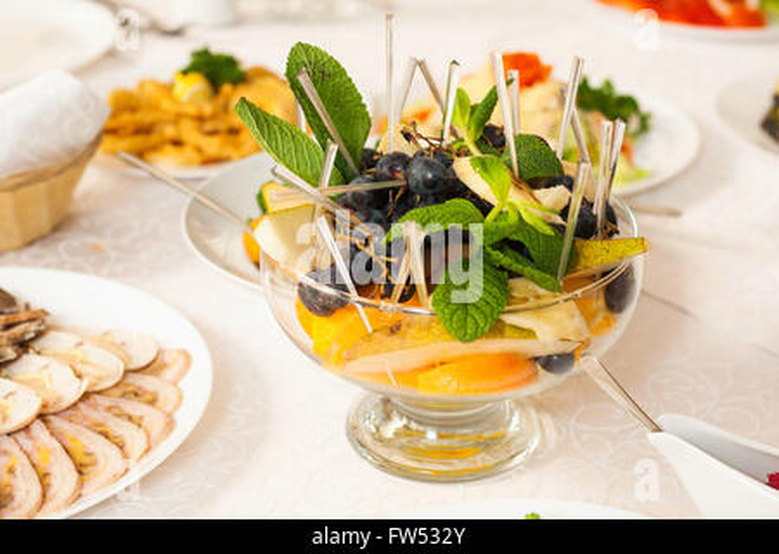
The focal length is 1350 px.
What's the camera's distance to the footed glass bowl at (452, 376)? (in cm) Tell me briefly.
Its depth is about 68.8 centimeters.

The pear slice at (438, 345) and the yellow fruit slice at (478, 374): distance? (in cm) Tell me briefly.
Roughly 2.9 centimeters.

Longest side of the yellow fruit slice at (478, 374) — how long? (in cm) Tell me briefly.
Somewhere around 6.1 centimeters.

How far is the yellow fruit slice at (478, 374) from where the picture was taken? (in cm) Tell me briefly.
68.7 centimeters, roughly.

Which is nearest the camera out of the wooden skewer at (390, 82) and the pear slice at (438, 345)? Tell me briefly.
The pear slice is in front.

